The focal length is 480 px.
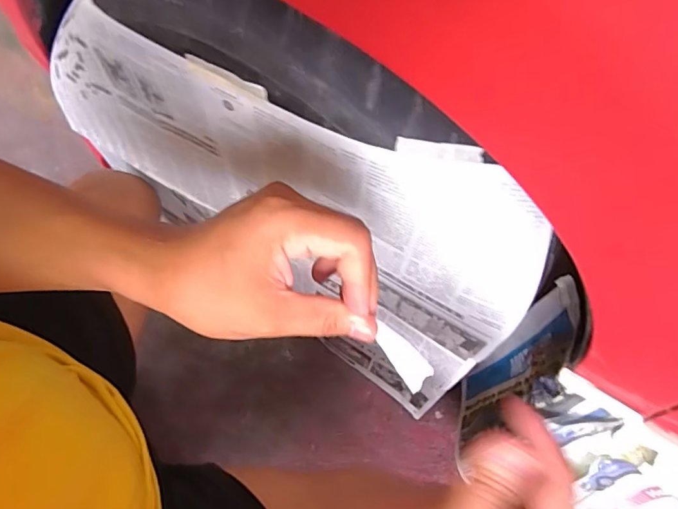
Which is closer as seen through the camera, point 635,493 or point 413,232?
point 413,232

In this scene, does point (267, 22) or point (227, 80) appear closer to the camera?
point (267, 22)

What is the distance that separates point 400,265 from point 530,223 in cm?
11.4

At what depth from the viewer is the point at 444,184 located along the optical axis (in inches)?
13.77

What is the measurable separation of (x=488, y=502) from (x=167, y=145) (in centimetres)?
47.4

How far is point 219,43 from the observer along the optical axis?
1.085 feet

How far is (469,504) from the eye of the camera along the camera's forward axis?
236mm

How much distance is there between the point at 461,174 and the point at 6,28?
1.39 meters

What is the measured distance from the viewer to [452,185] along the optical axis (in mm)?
352

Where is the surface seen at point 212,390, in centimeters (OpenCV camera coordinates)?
(-20.9, 22.5, 77.4)

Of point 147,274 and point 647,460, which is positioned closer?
point 147,274

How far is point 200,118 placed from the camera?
0.43 metres

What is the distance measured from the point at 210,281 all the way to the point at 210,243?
20 millimetres

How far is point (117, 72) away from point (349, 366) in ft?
1.82

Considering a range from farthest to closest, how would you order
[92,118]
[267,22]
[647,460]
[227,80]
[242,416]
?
[242,416] → [92,118] → [647,460] → [227,80] → [267,22]

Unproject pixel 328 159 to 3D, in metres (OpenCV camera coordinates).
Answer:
(-0.008, -0.072, 0.364)

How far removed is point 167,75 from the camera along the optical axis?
398mm

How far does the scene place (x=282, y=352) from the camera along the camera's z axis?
0.80 m

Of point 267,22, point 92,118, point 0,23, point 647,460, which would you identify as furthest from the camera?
point 0,23

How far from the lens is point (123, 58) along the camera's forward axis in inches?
16.61

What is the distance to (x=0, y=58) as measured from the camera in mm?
1134

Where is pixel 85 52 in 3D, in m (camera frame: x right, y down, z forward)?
(-0.257, -0.205, 0.466)
